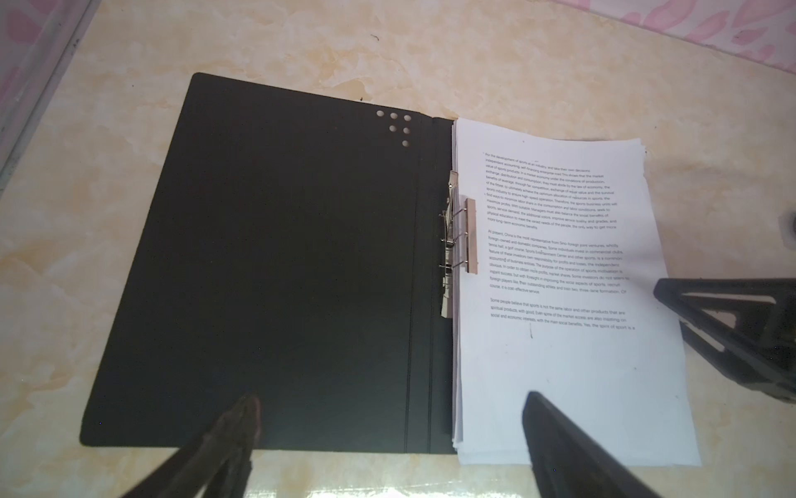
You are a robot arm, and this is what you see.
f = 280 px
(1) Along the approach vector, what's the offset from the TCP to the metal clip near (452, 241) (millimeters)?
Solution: ~185mm.
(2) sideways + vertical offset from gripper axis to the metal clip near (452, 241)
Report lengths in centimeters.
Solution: Right 6.5cm, down 2.9cm.
